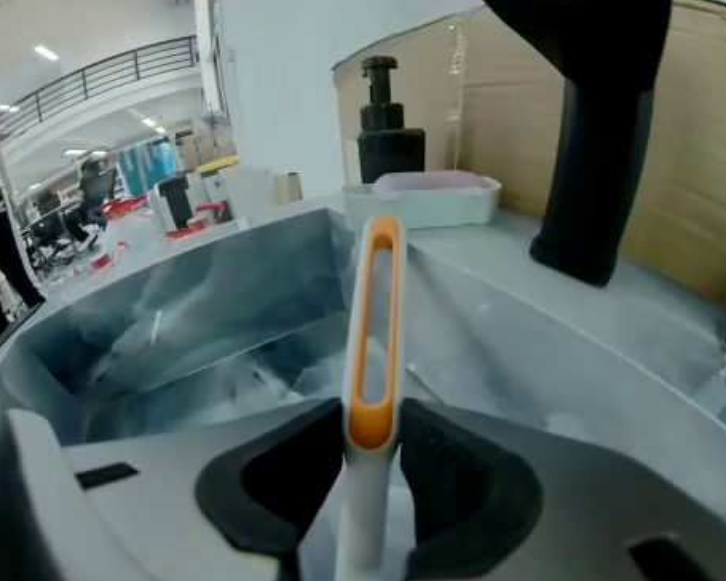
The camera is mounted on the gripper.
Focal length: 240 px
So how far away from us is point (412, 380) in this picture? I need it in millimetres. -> around 208mm
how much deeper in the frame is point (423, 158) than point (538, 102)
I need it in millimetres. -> around 74mm
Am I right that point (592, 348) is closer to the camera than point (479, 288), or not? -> yes
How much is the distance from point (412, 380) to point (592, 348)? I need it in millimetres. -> around 154mm
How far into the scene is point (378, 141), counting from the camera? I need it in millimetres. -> around 197mm
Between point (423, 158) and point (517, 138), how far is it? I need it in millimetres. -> around 90mm
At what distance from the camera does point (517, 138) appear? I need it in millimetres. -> around 168mm
